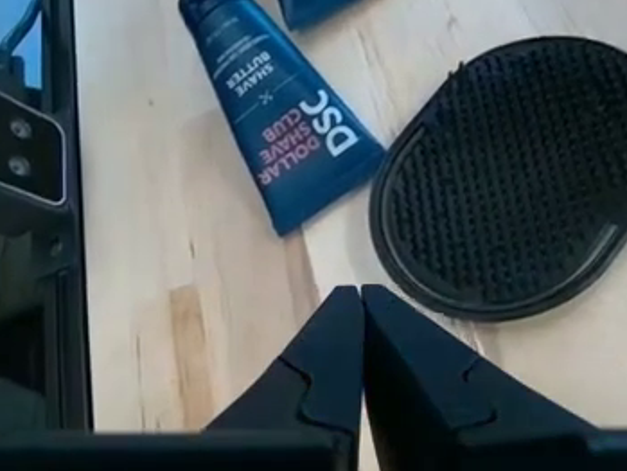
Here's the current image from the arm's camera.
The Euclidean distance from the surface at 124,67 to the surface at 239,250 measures 11.6 cm.
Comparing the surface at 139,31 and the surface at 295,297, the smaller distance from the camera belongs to the surface at 295,297.
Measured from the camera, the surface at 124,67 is 26.3 cm away.
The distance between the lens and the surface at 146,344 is 21.2 cm.
